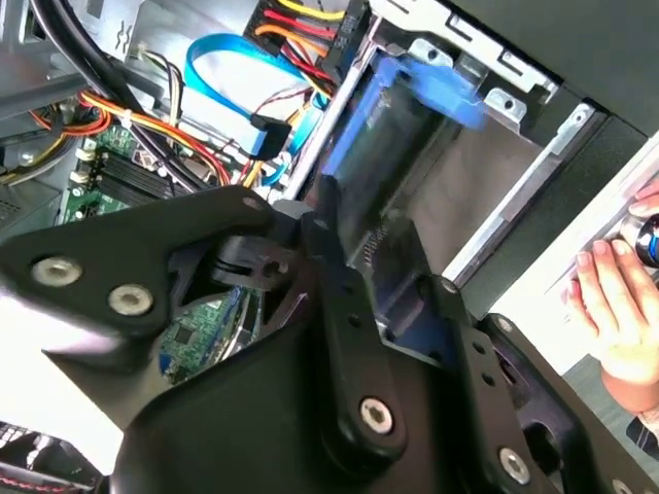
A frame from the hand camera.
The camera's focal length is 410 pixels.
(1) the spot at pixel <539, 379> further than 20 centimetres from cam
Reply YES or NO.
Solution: NO
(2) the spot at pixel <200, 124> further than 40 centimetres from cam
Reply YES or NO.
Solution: NO
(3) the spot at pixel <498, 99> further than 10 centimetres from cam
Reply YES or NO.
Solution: YES
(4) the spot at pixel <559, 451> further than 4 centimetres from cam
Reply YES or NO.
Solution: YES
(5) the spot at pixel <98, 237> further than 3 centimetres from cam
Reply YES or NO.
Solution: YES
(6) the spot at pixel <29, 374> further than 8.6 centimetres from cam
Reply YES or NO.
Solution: NO
